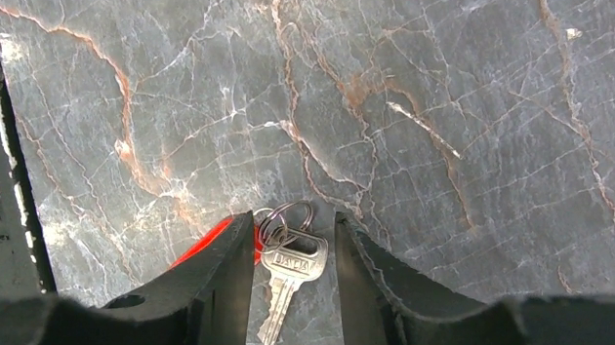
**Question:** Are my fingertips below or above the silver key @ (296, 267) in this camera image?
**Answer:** The fingertips appear above the silver key @ (296, 267) in the camera image.

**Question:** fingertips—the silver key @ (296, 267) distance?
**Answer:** Estimated at 2.5cm.

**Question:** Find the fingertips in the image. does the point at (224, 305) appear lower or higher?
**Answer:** In the image, the point at (224, 305) appears lower than the fingertips.

